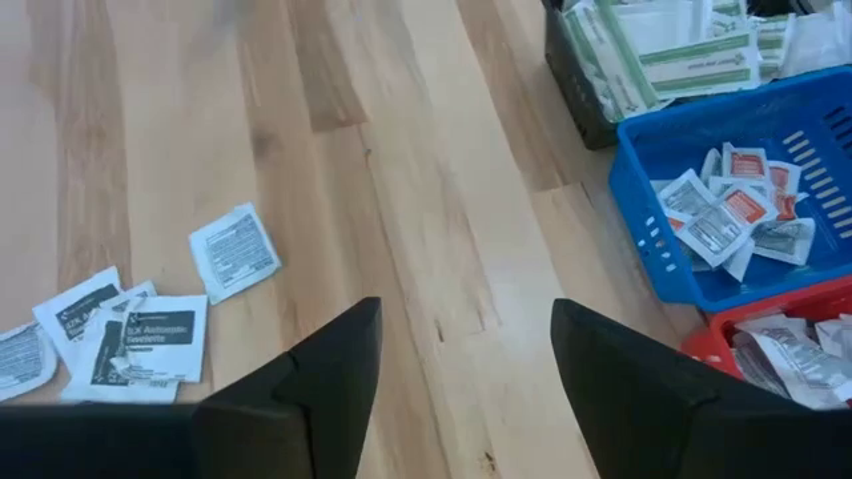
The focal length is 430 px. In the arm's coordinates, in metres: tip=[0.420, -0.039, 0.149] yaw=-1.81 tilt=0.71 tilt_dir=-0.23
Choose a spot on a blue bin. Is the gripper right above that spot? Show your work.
Blue bin: at (788, 117)
Where the gripper would land: (445, 364)
Gap right in the picture: about 0.225 m
Gap up in the picture: about 0.154 m
Picture right, in the arm's axes = (cos(yaw), sin(yaw)) = (cos(-1.81), sin(-1.81)) = (-0.237, -0.972)
Picture up, in the arm's axes = (-sin(yaw), cos(yaw)) = (0.972, -0.237)
Move = gap right * picture right + gap up * picture up = 0.225 * (-0.237, -0.972) + 0.154 * (0.972, -0.237) = (0.096, -0.255) m
New position = tip + move = (0.420, -0.039) + (0.096, -0.255) = (0.516, -0.294) m
Length of the move = sqrt(0.096^2 + (-0.255)^2) = 0.272 m
Lined up (within 0.02 m)? 0.272 >= 0.02, so no
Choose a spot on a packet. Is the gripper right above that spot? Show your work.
Packet: at (782, 237)
Where the gripper would land: (445, 364)
Gap right in the picture: about 0.210 m
Gap up in the picture: about 0.076 m
Picture right, in the arm's axes = (cos(yaw), sin(yaw)) = (cos(-1.81), sin(-1.81)) = (-0.237, -0.972)
Picture up, in the arm's axes = (-sin(yaw), cos(yaw)) = (0.972, -0.237)
Move = gap right * picture right + gap up * picture up = 0.210 * (-0.237, -0.972) + 0.076 * (0.972, -0.237) = (0.024, -0.222) m
New position = tip + move = (0.420, -0.039) + (0.024, -0.222) = (0.444, -0.261) m
Length of the move = sqrt(0.024^2 + (-0.222)^2) = 0.223 m
Lined up (within 0.02 m)? 0.223 >= 0.02, so no
